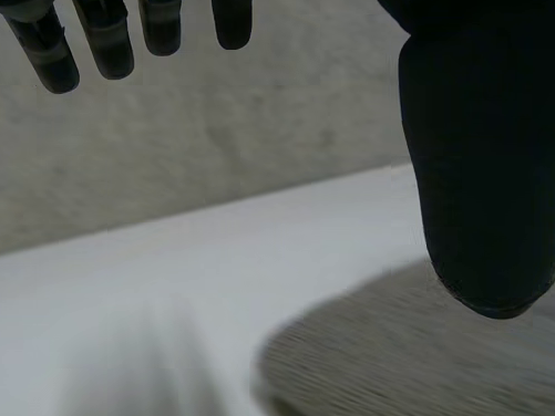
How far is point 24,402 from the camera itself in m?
0.282

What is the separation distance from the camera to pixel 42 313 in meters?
0.400

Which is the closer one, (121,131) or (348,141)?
(121,131)

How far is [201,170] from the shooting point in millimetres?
671

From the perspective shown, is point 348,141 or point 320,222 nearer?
point 320,222

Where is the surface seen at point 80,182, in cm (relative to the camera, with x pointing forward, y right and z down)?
(60.5, -28.2, -3.7)

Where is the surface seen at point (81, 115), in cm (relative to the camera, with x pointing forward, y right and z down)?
(58.7, -27.2, -12.9)

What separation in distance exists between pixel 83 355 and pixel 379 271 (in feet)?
0.863

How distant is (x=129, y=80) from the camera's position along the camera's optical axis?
600 mm

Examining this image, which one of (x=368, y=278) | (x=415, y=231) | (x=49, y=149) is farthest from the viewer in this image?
(x=49, y=149)

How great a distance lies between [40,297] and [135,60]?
34.5 centimetres

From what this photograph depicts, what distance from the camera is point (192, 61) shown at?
628 millimetres

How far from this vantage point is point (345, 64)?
0.723 meters

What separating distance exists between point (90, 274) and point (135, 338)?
0.170 metres

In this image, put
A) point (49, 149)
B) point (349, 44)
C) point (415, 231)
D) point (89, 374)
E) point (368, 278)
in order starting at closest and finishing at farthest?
point (89, 374) → point (368, 278) → point (415, 231) → point (49, 149) → point (349, 44)

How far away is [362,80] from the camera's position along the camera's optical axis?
2.434 ft

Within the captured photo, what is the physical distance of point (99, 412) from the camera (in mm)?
267

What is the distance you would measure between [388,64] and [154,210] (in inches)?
18.16

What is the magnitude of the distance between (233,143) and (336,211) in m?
0.205

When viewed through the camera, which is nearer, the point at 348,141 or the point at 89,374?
the point at 89,374

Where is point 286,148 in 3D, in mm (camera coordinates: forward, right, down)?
(718, 14, -97)

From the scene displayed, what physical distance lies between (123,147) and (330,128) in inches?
13.30

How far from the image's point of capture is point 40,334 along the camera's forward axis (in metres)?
0.362
